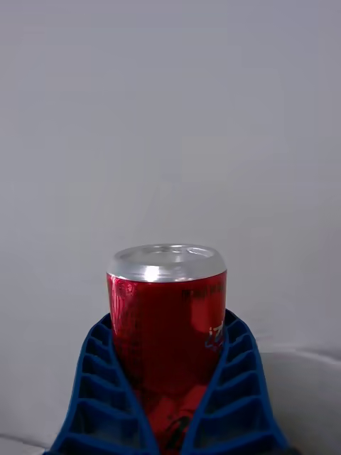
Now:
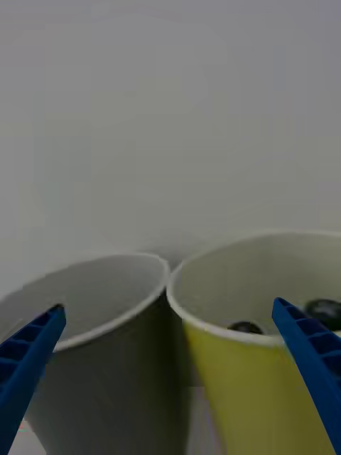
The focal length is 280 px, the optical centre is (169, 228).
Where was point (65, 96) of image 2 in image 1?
[185, 127]
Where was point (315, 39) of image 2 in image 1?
out of view
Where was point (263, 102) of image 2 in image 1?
out of view
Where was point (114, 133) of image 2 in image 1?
[263, 171]
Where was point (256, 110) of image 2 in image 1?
out of view
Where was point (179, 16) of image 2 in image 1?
out of view
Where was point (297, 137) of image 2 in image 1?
out of view
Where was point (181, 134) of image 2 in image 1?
out of view
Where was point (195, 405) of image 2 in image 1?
out of view
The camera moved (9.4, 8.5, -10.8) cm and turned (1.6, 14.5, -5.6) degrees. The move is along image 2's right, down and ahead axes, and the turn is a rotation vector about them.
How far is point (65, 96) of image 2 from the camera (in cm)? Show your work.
Match in image 1: (185, 127)
Lens distortion: small
Corrected for the turn = (185, 127) rotated by (-1.6, -14.5, 5.6) degrees = (123, 133)
Disparity in x = 123 - 65 = 58 px
Pixels from centre = 123 - 169 = -46 px
Depth = (focal length * move right - pixels from centre * move ahead) / disparity = (280 * 9.4 - (-46) * (-10.8)) / 58 = (2632 - 496.8) / 58 = 2135.2 / 58 = 36.8 cm
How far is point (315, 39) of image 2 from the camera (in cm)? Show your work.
Match in image 1: out of view, so can't triangulate
Estimated depth ≈ 29.0 cm
